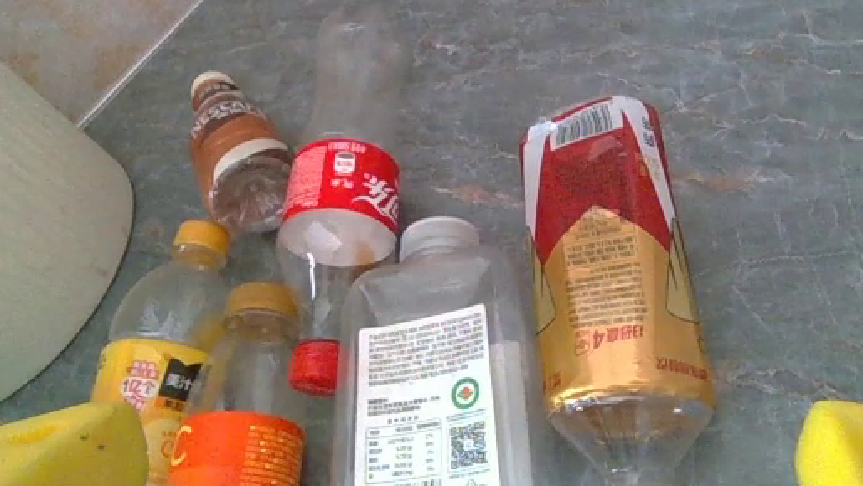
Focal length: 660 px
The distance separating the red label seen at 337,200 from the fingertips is twenty-five centimetres.
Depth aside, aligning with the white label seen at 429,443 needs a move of two centimetres left and thirteen centimetres down.
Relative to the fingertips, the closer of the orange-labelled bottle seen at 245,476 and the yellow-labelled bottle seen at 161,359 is the orange-labelled bottle.
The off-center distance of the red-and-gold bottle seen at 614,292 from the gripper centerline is five centimetres right.
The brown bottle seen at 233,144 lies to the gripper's left.
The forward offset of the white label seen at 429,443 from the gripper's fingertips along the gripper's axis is twelve centimetres.
